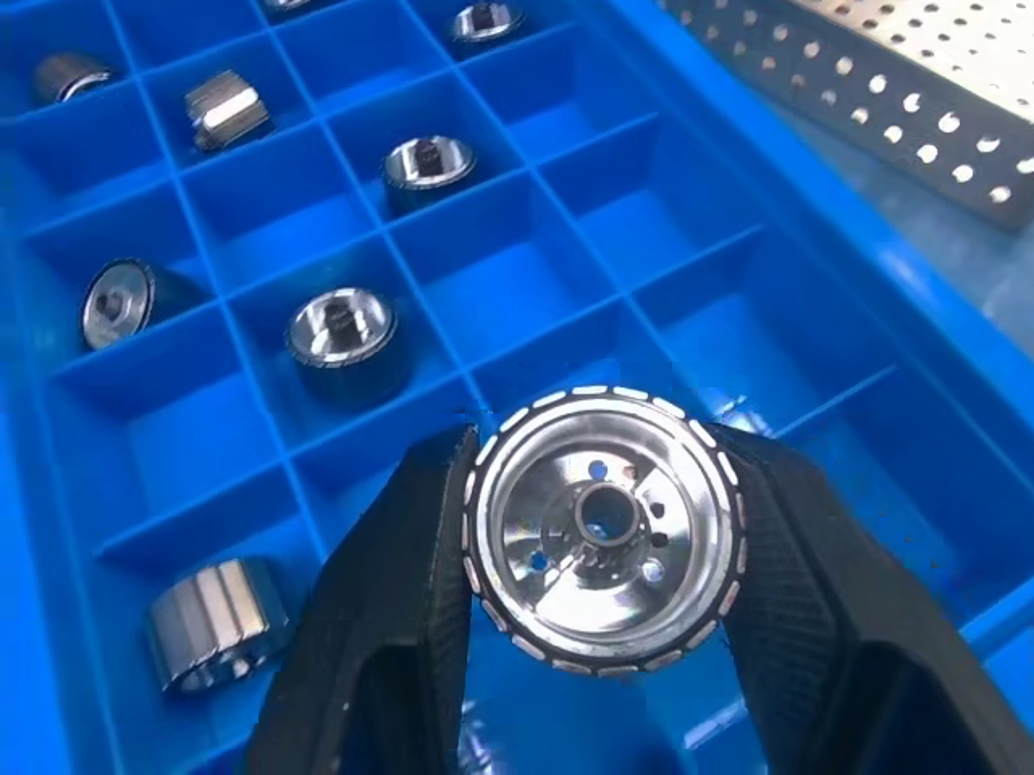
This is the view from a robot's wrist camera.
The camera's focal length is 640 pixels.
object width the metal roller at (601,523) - 3.6 centimeters
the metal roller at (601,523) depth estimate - 8.4 centimeters
